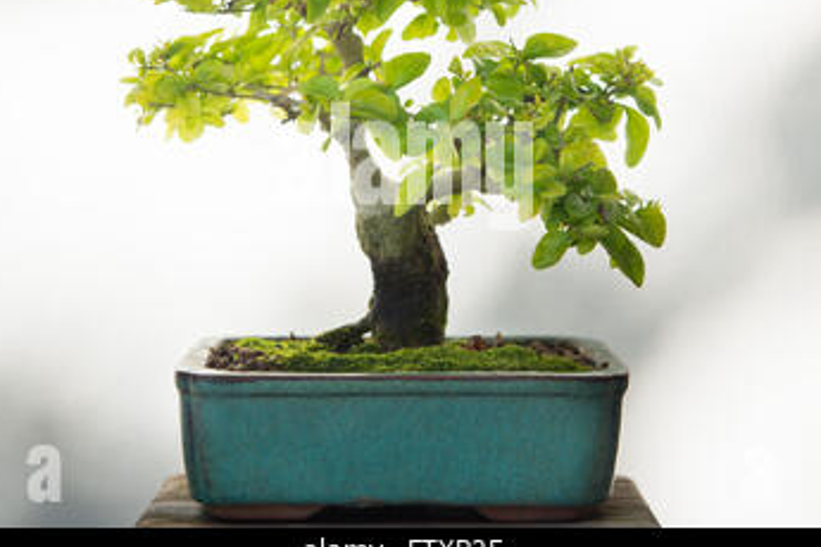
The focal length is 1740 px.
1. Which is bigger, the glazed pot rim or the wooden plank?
the wooden plank
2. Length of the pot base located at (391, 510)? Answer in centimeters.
18.8 cm
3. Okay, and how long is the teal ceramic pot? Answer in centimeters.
20.5 cm
